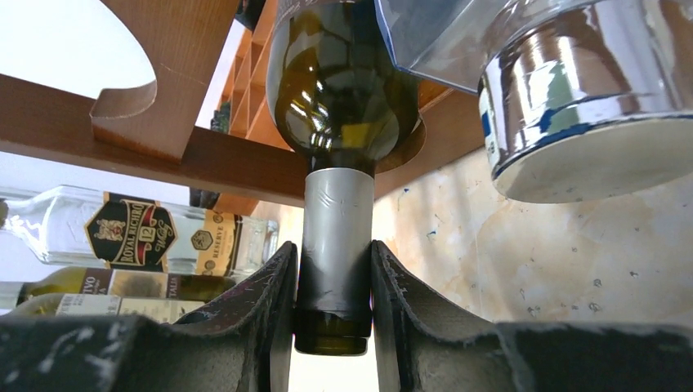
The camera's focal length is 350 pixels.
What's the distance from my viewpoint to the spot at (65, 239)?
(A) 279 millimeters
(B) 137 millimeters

(A)

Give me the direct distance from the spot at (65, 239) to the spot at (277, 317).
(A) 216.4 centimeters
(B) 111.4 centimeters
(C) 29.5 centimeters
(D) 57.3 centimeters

(C)

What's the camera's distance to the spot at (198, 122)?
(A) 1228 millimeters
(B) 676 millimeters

(B)

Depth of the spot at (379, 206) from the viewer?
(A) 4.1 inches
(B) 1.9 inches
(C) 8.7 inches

(C)

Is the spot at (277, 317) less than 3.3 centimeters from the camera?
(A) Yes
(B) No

(B)

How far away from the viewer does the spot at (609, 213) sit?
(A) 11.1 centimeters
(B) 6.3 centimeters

(A)

